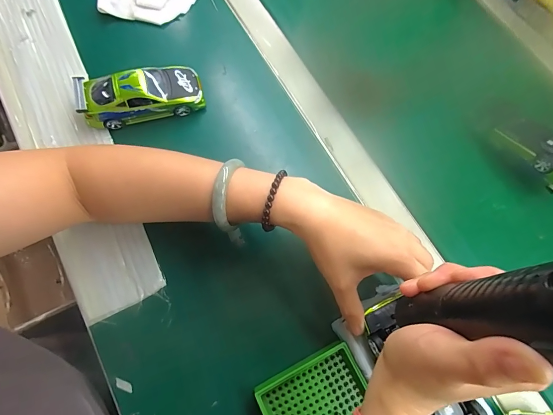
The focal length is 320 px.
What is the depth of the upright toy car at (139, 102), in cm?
36.6
